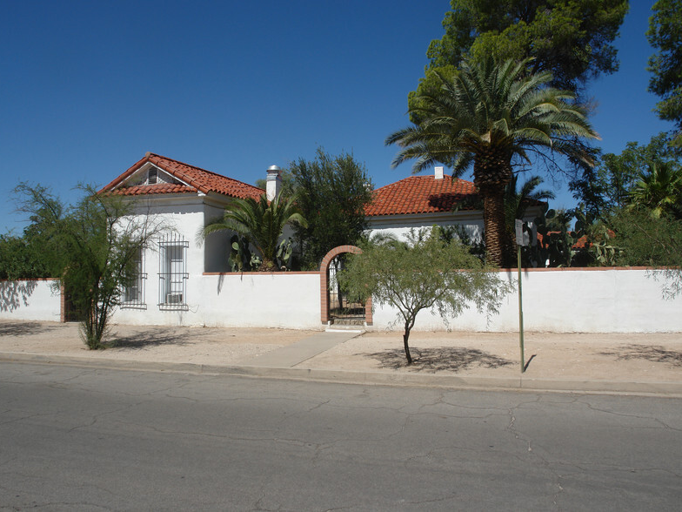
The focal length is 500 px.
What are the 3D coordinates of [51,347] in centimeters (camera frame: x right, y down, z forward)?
(-751, 238, 1289)

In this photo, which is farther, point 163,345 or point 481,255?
point 481,255

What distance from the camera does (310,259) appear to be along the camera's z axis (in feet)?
59.0

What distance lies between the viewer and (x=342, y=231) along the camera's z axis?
17.6 metres

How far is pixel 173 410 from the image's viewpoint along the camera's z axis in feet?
23.5

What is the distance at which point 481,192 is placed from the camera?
15.6 metres

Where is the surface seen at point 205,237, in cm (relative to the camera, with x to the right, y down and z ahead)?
(-462, -64, 1703)

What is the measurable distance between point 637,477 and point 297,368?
6348 mm

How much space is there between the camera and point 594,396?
26.0ft

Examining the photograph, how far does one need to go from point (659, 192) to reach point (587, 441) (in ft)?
52.1

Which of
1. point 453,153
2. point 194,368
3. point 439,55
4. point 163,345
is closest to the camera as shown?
point 194,368

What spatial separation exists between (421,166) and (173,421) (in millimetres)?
13001

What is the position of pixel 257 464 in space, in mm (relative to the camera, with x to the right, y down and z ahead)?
(-845, 2097, 5023)

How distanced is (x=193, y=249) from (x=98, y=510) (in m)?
13.6

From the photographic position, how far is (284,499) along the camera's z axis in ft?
13.8

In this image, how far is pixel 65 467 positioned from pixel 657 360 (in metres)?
10.5

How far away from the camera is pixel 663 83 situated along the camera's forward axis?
20.9m

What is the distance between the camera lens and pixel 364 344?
12.9 meters

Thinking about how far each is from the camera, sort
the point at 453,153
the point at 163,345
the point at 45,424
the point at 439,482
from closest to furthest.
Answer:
the point at 439,482, the point at 45,424, the point at 163,345, the point at 453,153

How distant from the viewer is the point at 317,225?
1763 cm

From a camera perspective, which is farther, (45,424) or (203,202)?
(203,202)

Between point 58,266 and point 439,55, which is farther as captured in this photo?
point 439,55

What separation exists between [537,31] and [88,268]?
1855 cm
